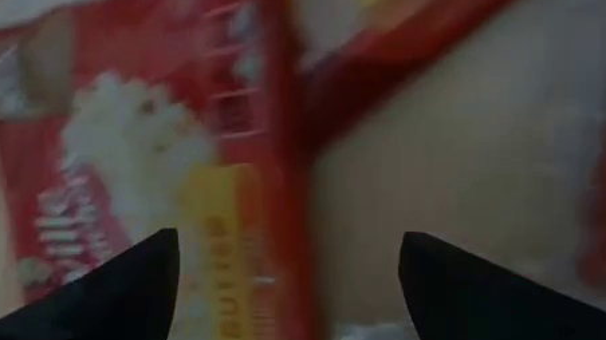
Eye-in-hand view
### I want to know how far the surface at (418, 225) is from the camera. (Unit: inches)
4.7

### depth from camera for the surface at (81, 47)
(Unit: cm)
11.9

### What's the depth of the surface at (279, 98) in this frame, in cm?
10.7

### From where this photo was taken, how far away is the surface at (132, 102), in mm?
115

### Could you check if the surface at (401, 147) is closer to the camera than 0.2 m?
Yes.

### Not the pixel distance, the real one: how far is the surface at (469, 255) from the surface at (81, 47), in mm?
114

